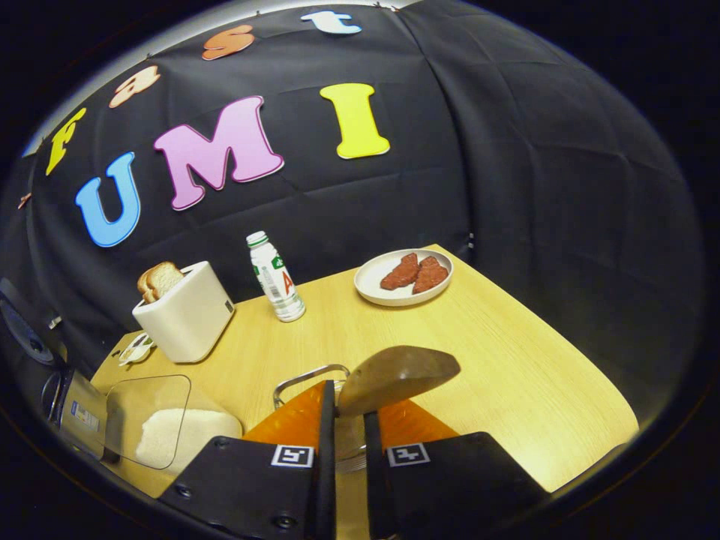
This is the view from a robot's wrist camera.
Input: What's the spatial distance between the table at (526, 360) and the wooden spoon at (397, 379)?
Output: approx. 0.260 m
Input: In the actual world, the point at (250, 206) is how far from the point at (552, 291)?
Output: approx. 0.965 m
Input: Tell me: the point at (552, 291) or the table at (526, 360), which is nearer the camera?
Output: the table at (526, 360)
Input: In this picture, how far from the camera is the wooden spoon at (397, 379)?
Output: approx. 0.073 m
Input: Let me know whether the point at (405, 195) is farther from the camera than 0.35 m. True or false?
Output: true
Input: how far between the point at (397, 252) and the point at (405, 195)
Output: approx. 0.258 m
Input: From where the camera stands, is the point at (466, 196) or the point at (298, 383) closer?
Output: the point at (298, 383)
